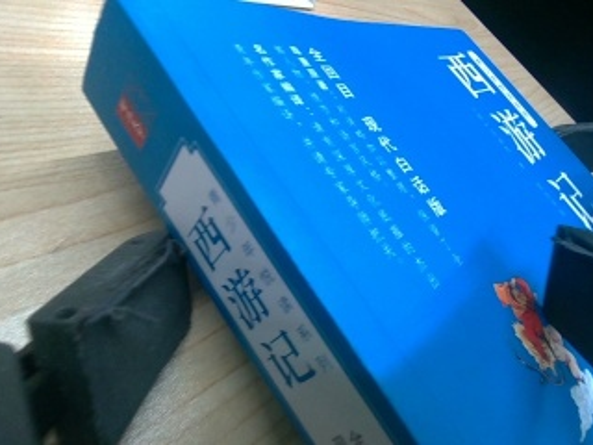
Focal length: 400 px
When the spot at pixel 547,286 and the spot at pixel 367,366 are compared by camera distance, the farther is the spot at pixel 547,286.
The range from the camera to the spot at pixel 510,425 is seven centimetres.
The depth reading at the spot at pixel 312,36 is ten centimetres.
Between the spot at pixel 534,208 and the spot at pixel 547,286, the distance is five centimetres.
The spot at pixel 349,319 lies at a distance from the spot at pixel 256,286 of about two centimetres.
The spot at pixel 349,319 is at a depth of six centimetres.
